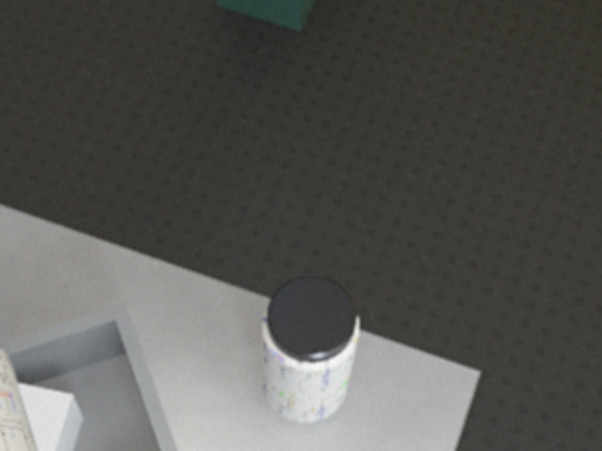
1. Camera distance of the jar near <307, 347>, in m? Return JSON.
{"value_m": 0.770}
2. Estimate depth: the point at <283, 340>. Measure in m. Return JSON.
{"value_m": 0.772}
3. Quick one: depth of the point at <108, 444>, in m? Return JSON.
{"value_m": 0.870}
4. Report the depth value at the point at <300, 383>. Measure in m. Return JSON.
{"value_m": 0.806}
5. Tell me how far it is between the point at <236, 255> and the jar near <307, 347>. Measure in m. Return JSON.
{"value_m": 1.252}
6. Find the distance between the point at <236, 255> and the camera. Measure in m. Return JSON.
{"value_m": 2.014}
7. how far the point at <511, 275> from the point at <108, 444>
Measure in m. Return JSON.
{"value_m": 1.285}
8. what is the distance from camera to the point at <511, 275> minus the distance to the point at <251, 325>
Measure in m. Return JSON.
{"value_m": 1.076}
